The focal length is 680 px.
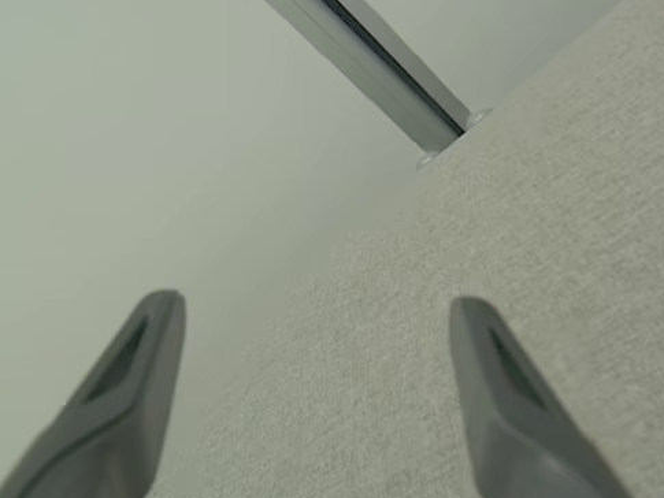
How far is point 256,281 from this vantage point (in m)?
0.83

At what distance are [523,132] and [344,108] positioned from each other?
371mm

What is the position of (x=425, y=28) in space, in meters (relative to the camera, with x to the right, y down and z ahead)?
(0.089, -0.214, 0.654)

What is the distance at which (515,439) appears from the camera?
0.08 m

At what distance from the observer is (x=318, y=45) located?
0.67 metres

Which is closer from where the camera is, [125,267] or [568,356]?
[568,356]

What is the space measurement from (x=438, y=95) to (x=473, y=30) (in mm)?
71

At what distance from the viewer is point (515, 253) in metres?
0.28

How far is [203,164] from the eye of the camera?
746 millimetres

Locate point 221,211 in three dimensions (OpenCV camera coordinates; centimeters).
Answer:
(-12.9, -4.5, 77.8)

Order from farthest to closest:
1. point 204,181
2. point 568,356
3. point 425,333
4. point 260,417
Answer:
point 204,181 > point 260,417 > point 425,333 > point 568,356

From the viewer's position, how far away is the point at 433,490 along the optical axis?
22.6cm

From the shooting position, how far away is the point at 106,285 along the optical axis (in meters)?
0.85

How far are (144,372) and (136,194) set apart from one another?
71.9cm

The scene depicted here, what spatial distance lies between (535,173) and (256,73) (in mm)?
438

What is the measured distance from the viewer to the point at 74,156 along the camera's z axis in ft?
2.45

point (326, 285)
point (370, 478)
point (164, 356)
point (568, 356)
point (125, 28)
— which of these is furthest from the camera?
point (125, 28)

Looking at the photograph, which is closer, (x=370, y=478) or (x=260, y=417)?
(x=370, y=478)

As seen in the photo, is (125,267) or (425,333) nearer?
(425,333)

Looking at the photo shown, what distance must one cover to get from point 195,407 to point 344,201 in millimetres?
378

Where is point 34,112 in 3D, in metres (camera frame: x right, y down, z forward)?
(-0.320, -0.147, 0.720)

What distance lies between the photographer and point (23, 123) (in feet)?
2.38

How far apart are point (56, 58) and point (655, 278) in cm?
64.0
